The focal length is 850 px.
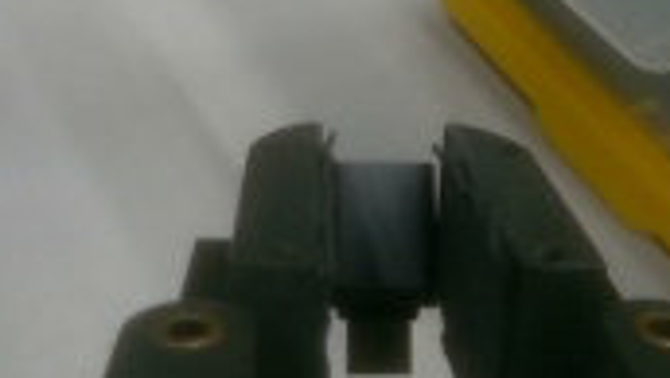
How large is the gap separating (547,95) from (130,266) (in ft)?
0.52

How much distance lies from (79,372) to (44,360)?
1.0cm

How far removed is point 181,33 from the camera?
320 mm

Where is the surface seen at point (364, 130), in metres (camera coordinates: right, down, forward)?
(0.010, -0.021, 0.306)

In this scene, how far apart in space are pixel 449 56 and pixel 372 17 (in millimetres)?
36

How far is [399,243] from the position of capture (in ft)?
0.31

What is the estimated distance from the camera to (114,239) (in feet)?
0.86

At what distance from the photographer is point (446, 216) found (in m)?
0.09

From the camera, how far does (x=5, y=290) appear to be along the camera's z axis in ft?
0.81

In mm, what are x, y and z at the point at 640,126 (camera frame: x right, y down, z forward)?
(105, -22, 295)

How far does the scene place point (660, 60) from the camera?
0.551 feet

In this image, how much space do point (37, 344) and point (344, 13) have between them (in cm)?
17.9

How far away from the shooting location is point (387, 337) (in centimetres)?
9.7

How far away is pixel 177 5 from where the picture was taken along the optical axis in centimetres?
32.8

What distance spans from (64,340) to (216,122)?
0.09 metres

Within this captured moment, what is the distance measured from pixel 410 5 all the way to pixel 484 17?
0.04 meters

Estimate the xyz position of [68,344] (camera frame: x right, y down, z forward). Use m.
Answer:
(-0.076, 0.044, 0.240)

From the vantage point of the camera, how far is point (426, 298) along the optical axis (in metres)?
0.10
